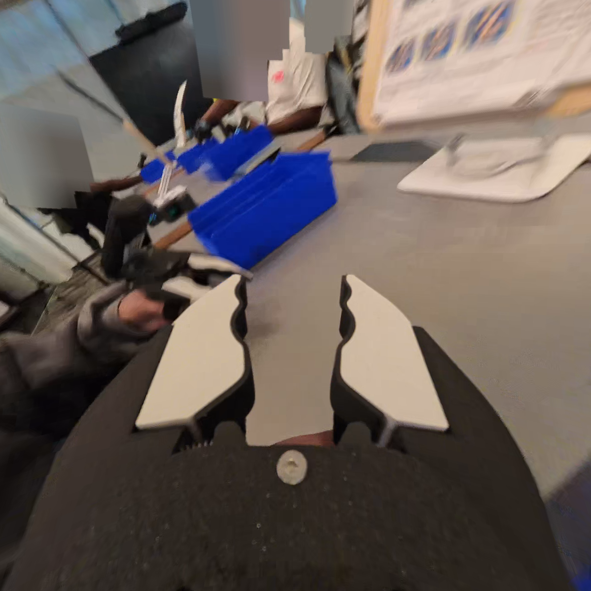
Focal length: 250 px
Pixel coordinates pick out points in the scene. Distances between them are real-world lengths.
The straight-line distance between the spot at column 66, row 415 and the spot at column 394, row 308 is 50.0cm.
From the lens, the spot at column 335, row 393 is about 7.4cm away.
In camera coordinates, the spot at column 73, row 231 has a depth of 190.6cm.
